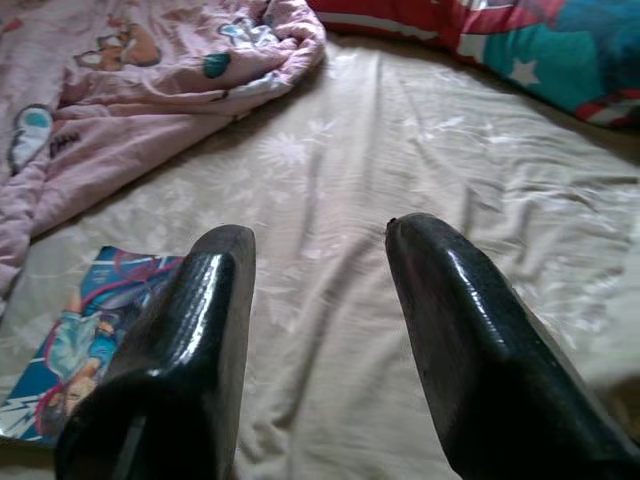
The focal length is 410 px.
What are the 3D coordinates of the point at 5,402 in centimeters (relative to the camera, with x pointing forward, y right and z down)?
(34.0, -26.5, 14.0)

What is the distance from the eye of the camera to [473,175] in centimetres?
62.9

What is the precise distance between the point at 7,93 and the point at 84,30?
0.305 metres

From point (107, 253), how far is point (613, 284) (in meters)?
0.605

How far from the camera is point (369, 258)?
0.496 m

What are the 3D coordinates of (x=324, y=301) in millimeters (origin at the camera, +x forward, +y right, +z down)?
(446, 7, 72)

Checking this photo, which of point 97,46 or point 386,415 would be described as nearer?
point 386,415

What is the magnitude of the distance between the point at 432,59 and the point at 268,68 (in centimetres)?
39.9

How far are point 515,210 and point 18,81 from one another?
0.843 metres

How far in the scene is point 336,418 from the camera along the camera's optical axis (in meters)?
0.358

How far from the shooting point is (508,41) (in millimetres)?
774

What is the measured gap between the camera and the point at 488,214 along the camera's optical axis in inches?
22.39

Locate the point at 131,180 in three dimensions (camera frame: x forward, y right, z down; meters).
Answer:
(0.564, -0.263, -0.080)

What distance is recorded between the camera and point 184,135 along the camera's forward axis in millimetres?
609

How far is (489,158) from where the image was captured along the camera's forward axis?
666 mm

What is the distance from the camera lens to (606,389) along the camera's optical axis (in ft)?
1.100

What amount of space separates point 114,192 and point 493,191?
55.3cm

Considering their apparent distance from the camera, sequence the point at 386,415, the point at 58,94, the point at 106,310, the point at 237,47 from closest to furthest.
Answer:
the point at 386,415 < the point at 106,310 < the point at 58,94 < the point at 237,47

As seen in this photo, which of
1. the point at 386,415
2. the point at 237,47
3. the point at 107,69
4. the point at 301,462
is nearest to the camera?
the point at 301,462

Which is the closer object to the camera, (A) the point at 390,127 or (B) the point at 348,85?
(A) the point at 390,127

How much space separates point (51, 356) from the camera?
1.224 ft

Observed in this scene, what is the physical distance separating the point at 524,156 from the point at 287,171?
40.5cm
